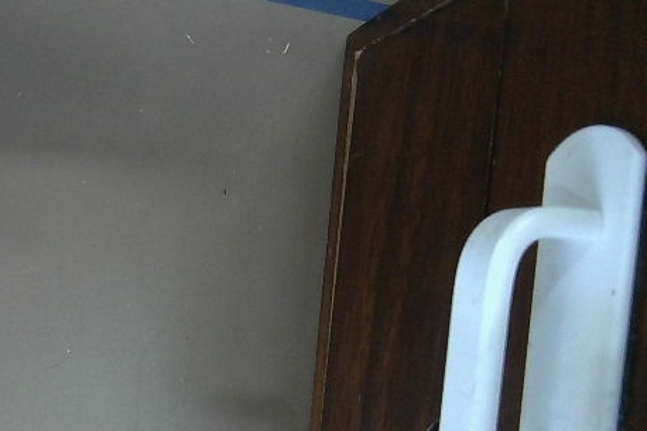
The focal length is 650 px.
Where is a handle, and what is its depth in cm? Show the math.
Pixel: (585, 222)
Edges: (446, 371), (620, 391)
Span in pixels = sqrt((620 - 446)**2 + (391 - 371)**2) = 175 px
True span ~ 3.9 cm
Distance = focal length * true span / span in pixels = 650 * 3.9 / 175 = 14.5 cm
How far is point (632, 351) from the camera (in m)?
0.15
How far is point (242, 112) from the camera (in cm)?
29.9
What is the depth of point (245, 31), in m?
0.30
